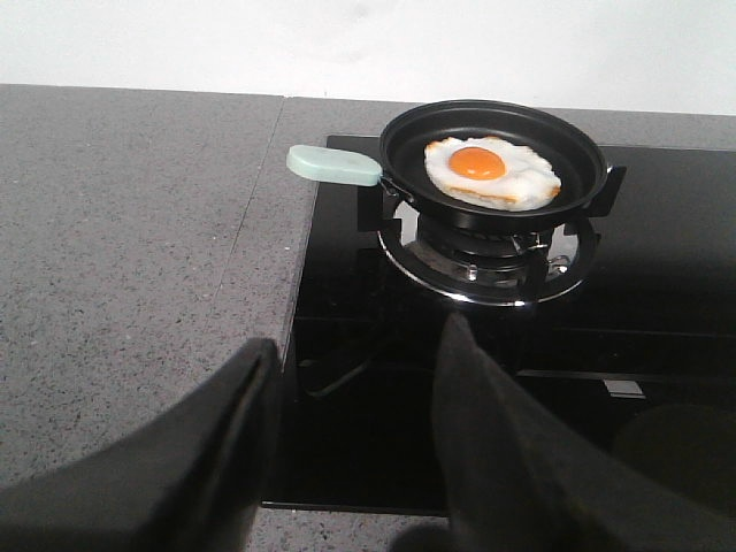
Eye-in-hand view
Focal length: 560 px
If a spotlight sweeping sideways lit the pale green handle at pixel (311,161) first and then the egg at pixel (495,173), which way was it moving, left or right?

Right.

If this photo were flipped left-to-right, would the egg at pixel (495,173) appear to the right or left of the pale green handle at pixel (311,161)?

Left.

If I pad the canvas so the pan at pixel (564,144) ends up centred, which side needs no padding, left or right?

Left.

